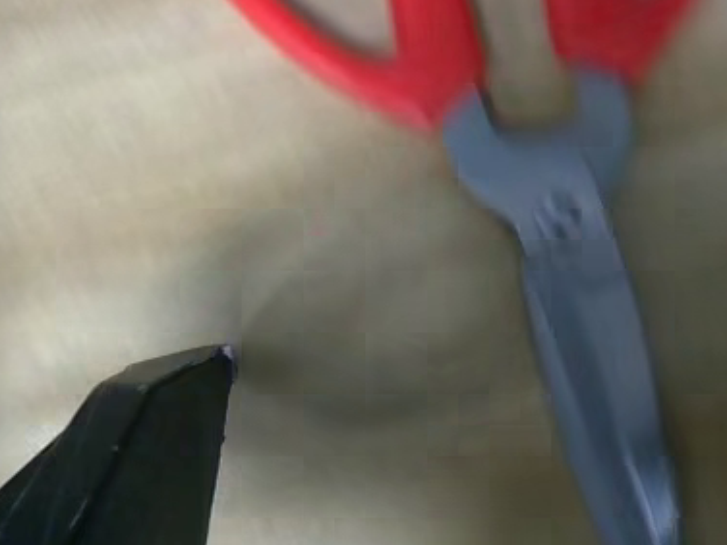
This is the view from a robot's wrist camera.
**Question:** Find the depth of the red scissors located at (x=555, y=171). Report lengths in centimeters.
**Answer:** I'd say 10.3 centimeters.

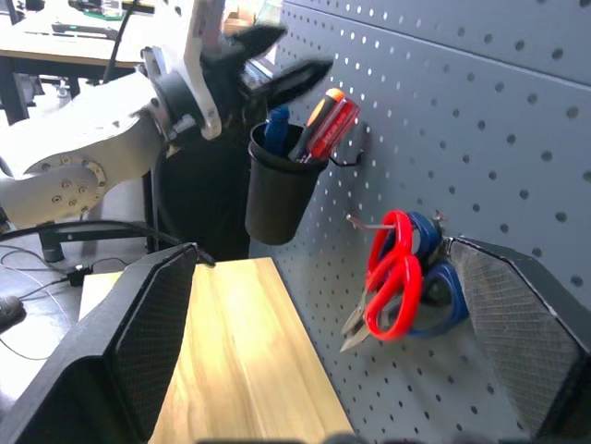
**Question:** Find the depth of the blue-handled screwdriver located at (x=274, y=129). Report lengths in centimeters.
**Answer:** I'd say 34.9 centimeters.

